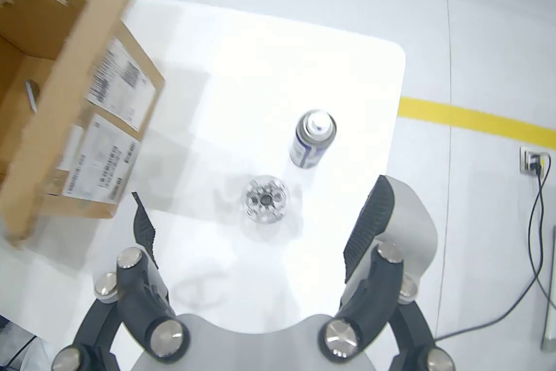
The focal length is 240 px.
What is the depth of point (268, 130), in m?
0.362
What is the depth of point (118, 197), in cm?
34.8
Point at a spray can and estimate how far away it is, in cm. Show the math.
Position in the image: (316, 128)
Endpoints: (295, 130), (328, 147)
Size in the image = sqrt((328 - 295)^2 + (147 - 130)^2) = 37 px
Real size ≈ 4.0 cm
Depth = focal length * real size / size in the image = 240 * 4.0 / 37 = 25.9 cm
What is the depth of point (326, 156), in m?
0.351
